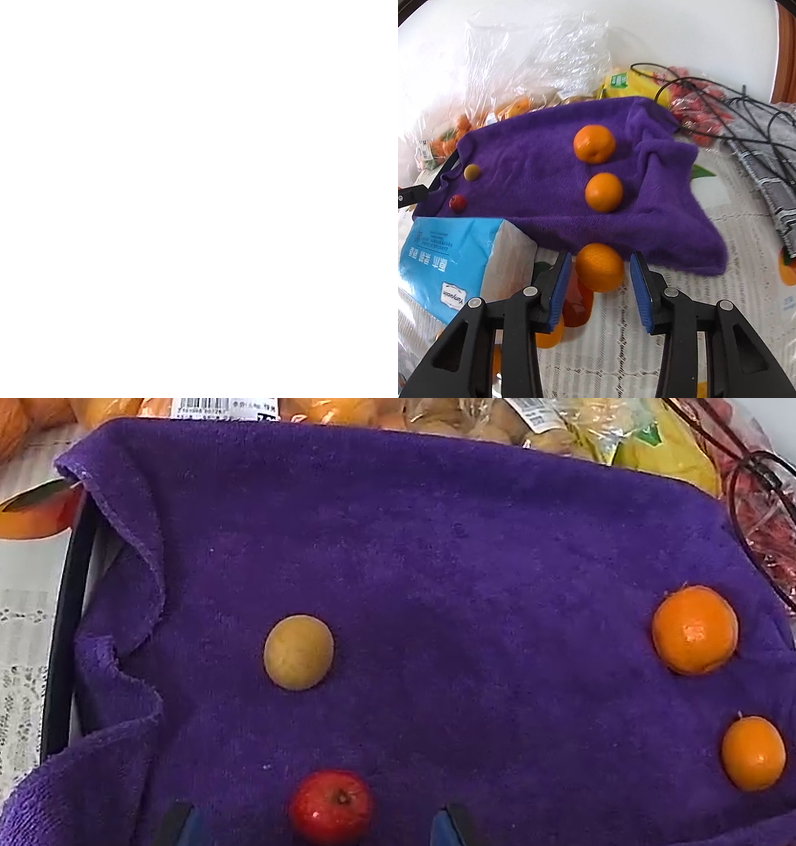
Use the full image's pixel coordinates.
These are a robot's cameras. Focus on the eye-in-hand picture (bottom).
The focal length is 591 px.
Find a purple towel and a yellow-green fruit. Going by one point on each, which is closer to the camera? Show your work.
Purple towel: pixel (425, 599), depth ≈ 24.4 cm
Yellow-green fruit: pixel (298, 651), depth ≈ 19.6 cm
Compare the depths: 19.6 < 24.4
Closer to the camera: yellow-green fruit
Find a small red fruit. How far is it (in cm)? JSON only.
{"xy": [331, 807], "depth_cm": 17.0}
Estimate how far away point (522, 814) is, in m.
0.198
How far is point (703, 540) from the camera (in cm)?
27.4
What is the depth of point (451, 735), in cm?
21.1
